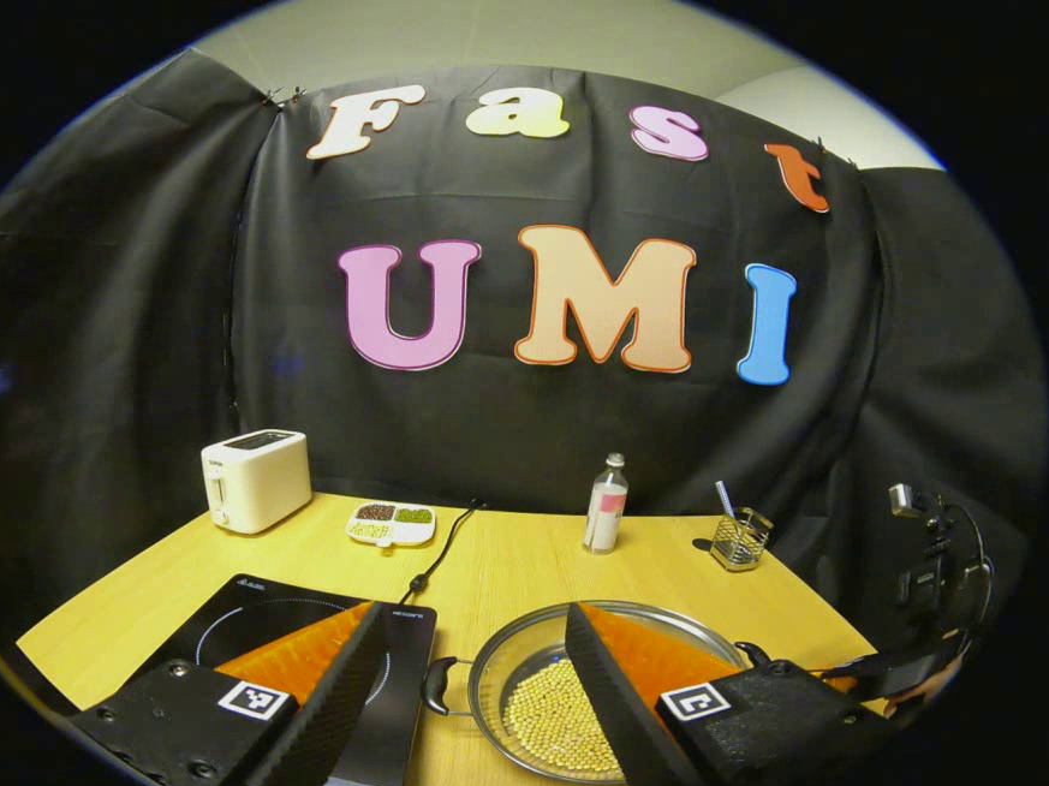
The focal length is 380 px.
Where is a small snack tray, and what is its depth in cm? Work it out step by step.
Pixel: (391, 524)
Edge pixels: (347, 524), (435, 524)
Apparent span = 435 − 347 = 88 px
Real span ≈ 16.0 cm
Depth = focal length × real span / apparent span = 380 × 16.0 / 88 = 69.1 cm
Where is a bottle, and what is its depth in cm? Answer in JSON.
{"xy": [609, 488], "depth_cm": 61.1}
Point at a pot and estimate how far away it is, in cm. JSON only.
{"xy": [524, 647], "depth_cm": 32.5}
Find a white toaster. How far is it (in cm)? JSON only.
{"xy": [252, 464], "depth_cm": 54.7}
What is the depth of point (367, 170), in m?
0.662
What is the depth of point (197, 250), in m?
0.632
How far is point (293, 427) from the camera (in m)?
0.849
